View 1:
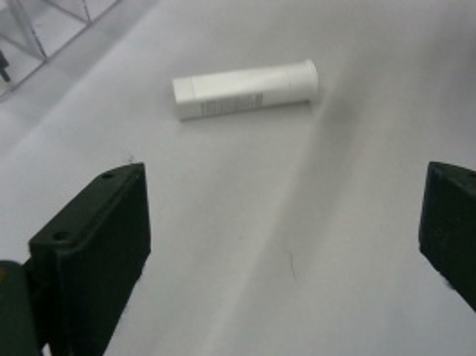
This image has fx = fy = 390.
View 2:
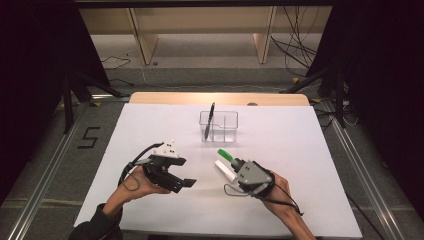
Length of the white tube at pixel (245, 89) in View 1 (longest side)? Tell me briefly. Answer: It's about 8.7cm long.
